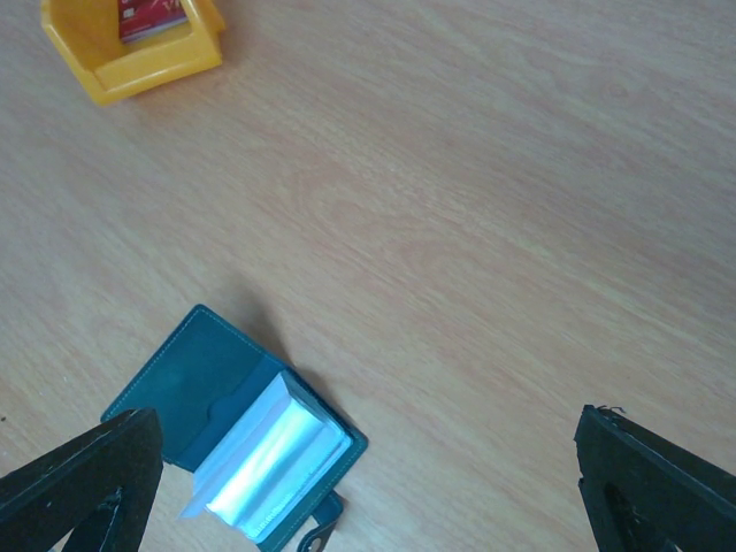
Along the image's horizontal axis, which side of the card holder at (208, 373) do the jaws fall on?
Right.
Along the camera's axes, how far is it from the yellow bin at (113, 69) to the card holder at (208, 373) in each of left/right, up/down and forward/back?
Right: 100 mm; down: 237 mm; back: 59 mm.
